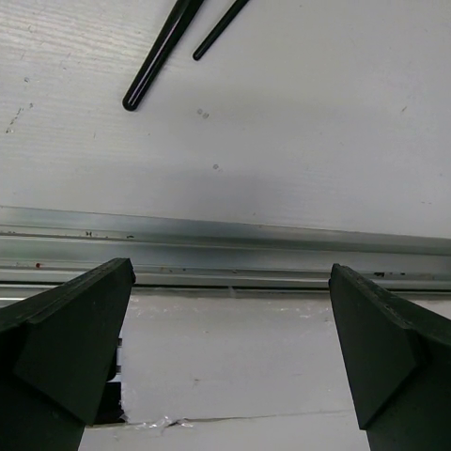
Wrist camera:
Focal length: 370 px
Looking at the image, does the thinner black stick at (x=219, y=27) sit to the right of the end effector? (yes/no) no
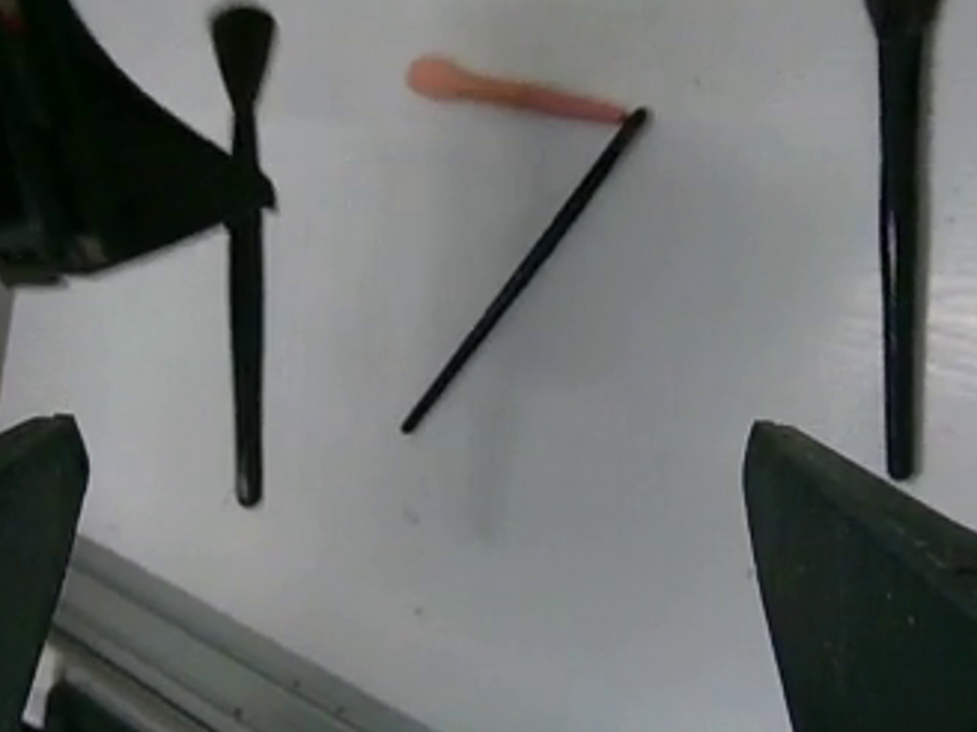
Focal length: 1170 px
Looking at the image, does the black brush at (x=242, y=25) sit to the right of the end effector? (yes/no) no
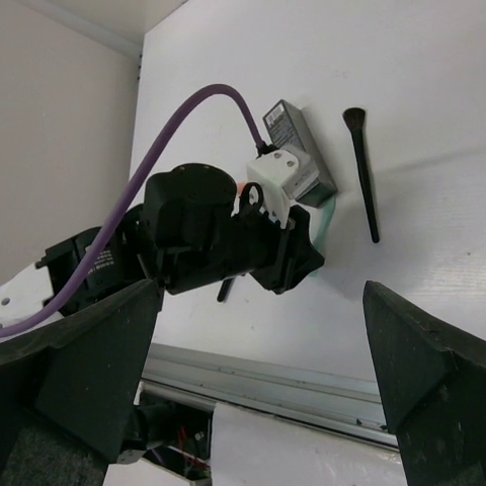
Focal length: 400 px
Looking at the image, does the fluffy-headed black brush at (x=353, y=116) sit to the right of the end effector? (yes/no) yes
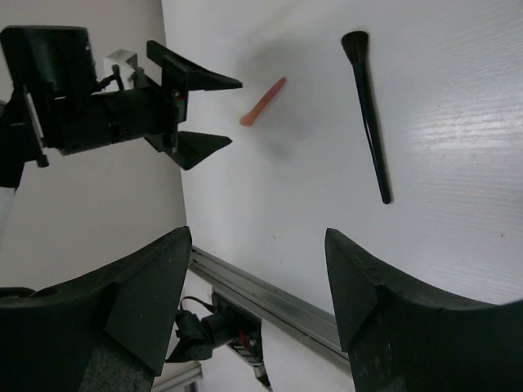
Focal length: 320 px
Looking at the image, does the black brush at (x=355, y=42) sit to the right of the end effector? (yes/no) yes
